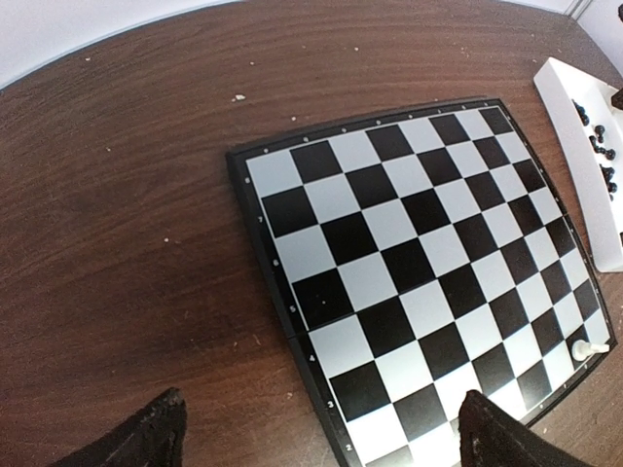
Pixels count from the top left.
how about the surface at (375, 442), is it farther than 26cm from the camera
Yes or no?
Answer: no
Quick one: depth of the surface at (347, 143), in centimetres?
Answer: 24.4cm, roughly.
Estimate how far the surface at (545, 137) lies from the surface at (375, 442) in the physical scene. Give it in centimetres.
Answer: roughly 35.3cm
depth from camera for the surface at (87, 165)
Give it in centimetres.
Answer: 23.5cm.
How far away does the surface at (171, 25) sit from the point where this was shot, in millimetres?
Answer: Roughly 299mm.
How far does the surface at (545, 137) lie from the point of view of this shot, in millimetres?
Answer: 300mm or so.
